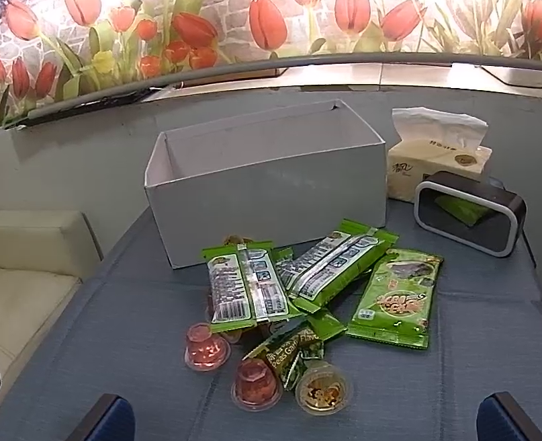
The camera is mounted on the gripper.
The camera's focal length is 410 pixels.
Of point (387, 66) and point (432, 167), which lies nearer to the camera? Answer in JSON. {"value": "point (432, 167)"}
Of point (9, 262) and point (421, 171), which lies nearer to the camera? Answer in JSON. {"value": "point (421, 171)"}
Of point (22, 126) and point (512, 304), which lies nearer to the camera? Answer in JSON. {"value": "point (512, 304)"}
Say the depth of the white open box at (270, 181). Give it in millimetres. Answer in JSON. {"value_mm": 478}
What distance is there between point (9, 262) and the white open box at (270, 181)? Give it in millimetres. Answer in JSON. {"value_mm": 1039}
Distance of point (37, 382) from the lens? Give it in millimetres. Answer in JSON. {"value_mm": 385}
